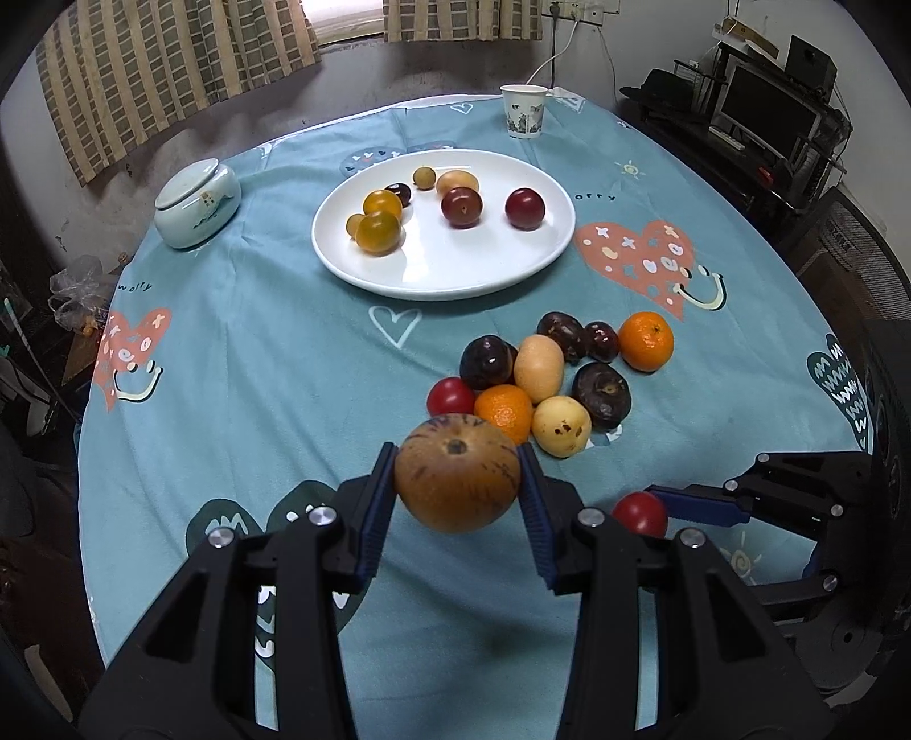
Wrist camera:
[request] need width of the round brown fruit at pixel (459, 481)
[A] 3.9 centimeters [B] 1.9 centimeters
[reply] A
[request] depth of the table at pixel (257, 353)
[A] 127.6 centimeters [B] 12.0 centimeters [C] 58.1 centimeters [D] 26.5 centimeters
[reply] D
